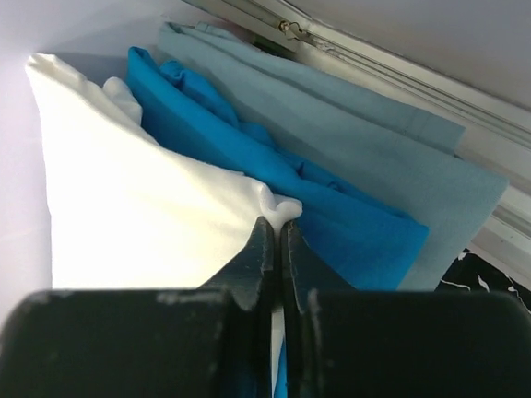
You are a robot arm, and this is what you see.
Judging by the photo, is the bright blue shirt near column 290, row 186 more to the left or more to the right than the white shirt near column 143, row 194?
Right.

Which horizontal direction in the frame leads the bright blue shirt near column 290, row 186 to the pale blue cloth near column 383, row 154?
Right.

